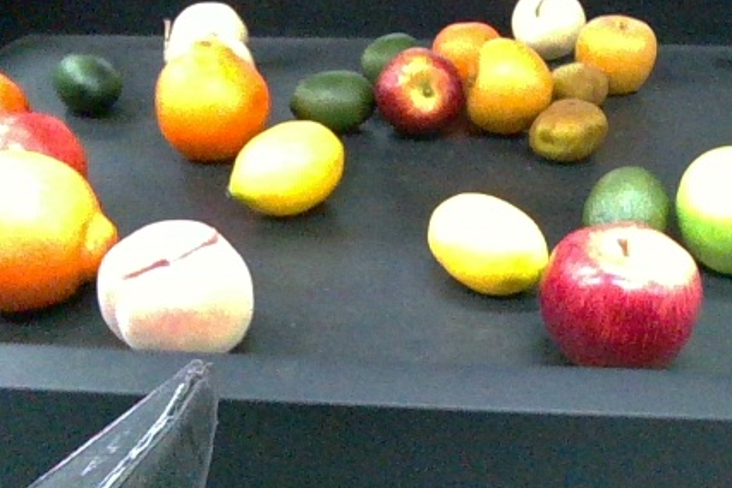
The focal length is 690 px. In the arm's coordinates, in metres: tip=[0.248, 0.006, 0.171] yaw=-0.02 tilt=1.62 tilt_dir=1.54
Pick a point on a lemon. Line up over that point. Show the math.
Lemon: pixel (487, 243)
Where the gripper would land: below the image
Offset right in the image: about 0.020 m
Offset up in the image: about 0.286 m
Image right, in the arm's axes = (cos(yaw), sin(yaw)) = (cos(-0.02), sin(-0.02)) = (1.000, -0.020)
Image up, in the arm's axes = (-sin(yaw), cos(yaw)) = (0.020, 1.000)
Move = offset right * image right + offset up * image up = 0.020 * (1.000, -0.020) + 0.286 * (0.020, 1.000) = (0.026, 0.286) m
New position = tip + move = (0.248, 0.006) + (0.026, 0.286) = (0.274, 0.292) m
Distance to move = sqrt(0.026^2 + 0.286^2) = 0.287 m
Lined up to begin with (within 0.02 m)? 0.287 >= 0.02, so no
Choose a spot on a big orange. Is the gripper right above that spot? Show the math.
Big orange: pixel (11, 229)
Where the gripper would land: below the image
Offset right in the image: about -0.243 m
Offset up in the image: about 0.253 m
Image right, in the arm's axes = (cos(yaw), sin(yaw)) = (cos(-0.02), sin(-0.02)) = (1.000, -0.020)
Image up, in the arm's axes = (-sin(yaw), cos(yaw)) = (0.020, 1.000)
Move = offset right * image right + offset up * image up = -0.243 * (1.000, -0.020) + 0.253 * (0.020, 1.000) = (-0.238, 0.258) m
New position = tip + move = (0.248, 0.006) + (-0.238, 0.258) = (0.010, 0.264) m
Distance to move = sqrt((-0.238)^2 + 0.258^2) = 0.351 m
Lined up (within 0.02 m)? 0.351 >= 0.02, so no
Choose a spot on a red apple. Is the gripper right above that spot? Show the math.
Red apple: pixel (622, 294)
Where the gripper would land: below the image
Offset right in the image: about 0.079 m
Offset up in the image: about 0.200 m
Image right, in the arm's axes = (cos(yaw), sin(yaw)) = (cos(-0.02), sin(-0.02)) = (1.000, -0.020)
Image up, in the arm's axes = (-sin(yaw), cos(yaw)) = (0.020, 1.000)
Move = offset right * image right + offset up * image up = 0.079 * (1.000, -0.020) + 0.200 * (0.020, 1.000) = (0.083, 0.198) m
New position = tip + move = (0.248, 0.006) + (0.083, 0.198) = (0.331, 0.204) m
Distance to move = sqrt(0.083^2 + 0.198^2) = 0.215 m
Lined up (within 0.02 m)? 0.215 >= 0.02, so no
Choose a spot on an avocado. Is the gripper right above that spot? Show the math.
Avocado: pixel (628, 198)
Where the gripper would land: below the image
Offset right in the image: about 0.120 m
Offset up in the image: about 0.348 m
Image right, in the arm's axes = (cos(yaw), sin(yaw)) = (cos(-0.02), sin(-0.02)) = (1.000, -0.020)
Image up, in the arm's axes = (-sin(yaw), cos(yaw)) = (0.020, 1.000)
Move = offset right * image right + offset up * image up = 0.120 * (1.000, -0.020) + 0.348 * (0.020, 1.000) = (0.127, 0.346) m
New position = tip + move = (0.248, 0.006) + (0.127, 0.346) = (0.375, 0.352) m
Distance to move = sqrt(0.127^2 + 0.346^2) = 0.369 m
Lined up (within 0.02 m)? 0.369 >= 0.02, so no
